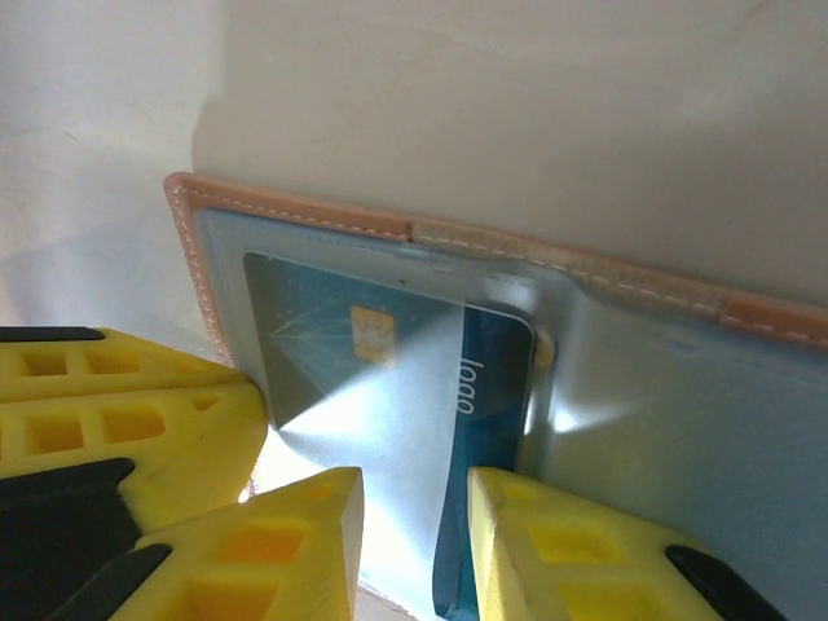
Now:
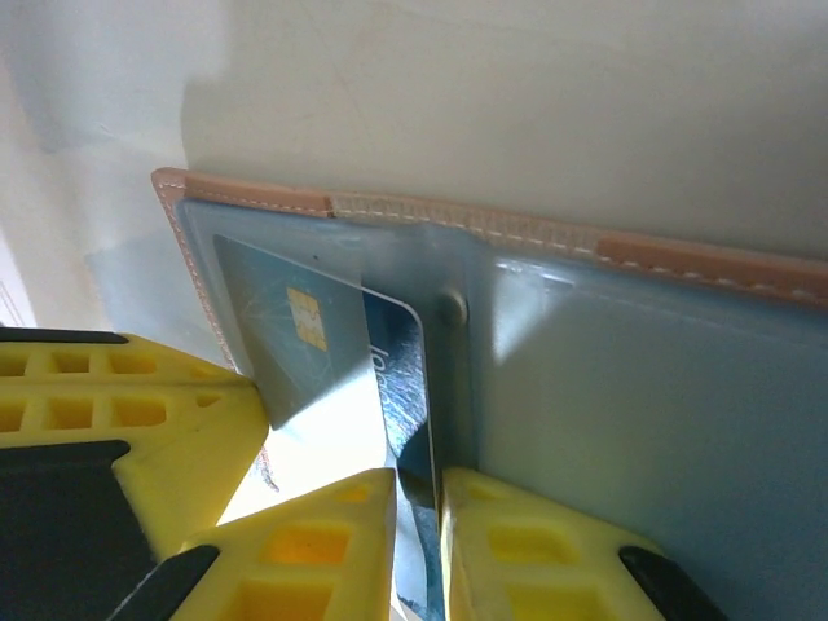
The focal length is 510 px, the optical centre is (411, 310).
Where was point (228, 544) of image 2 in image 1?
on the gripper
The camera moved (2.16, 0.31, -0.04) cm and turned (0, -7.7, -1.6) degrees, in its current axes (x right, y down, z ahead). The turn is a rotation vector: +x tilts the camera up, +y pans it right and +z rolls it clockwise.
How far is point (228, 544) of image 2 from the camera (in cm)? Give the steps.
In image 1: it moves with the camera, so can't triangulate
Depth by eye: about 6.4 cm
